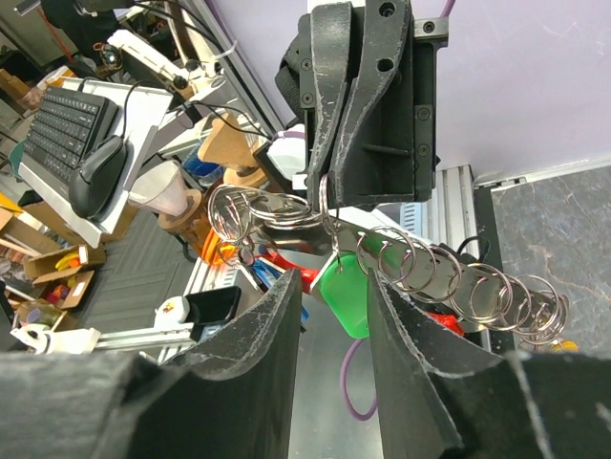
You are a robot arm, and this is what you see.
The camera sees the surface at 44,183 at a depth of 65 cm.
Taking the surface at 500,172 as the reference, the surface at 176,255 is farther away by 171 cm.
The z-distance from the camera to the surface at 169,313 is 81 cm.
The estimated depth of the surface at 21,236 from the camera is 279 cm.
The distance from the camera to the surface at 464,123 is 67 cm.
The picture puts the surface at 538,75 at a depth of 58 cm.
